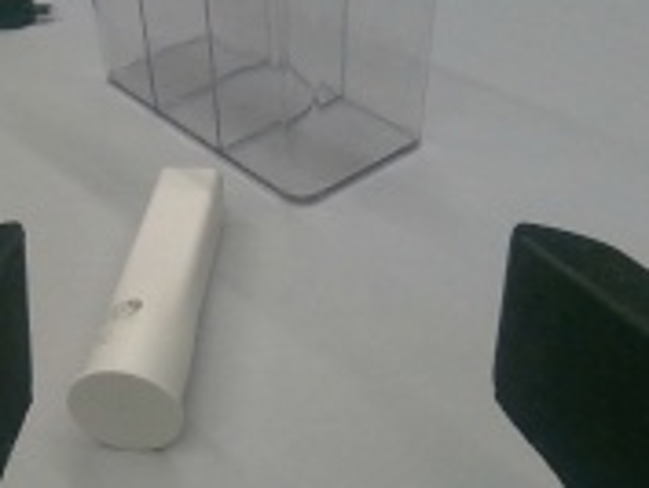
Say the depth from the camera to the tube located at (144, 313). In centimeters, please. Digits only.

18.4

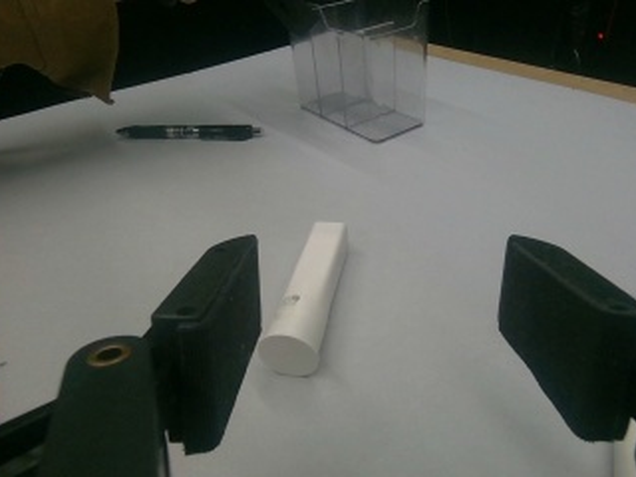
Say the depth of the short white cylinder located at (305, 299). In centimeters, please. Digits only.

19.4

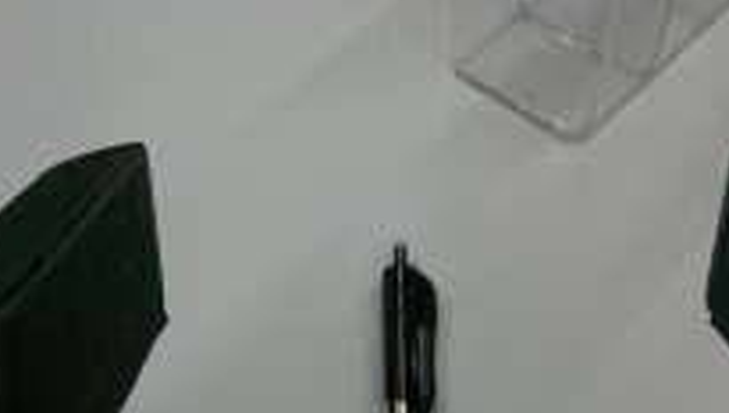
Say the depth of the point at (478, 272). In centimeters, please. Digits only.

23.7

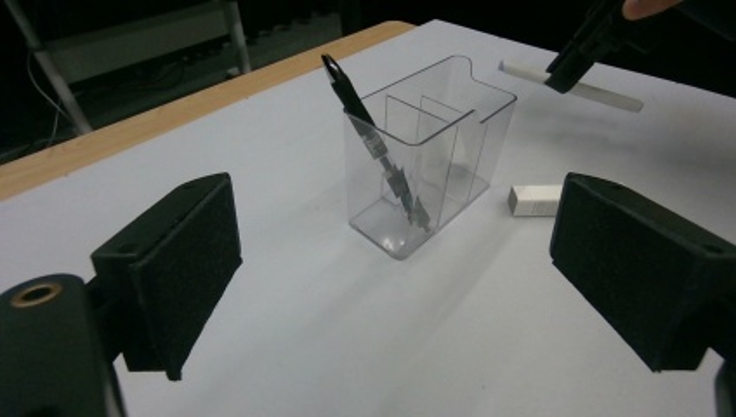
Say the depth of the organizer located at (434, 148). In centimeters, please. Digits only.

22.3

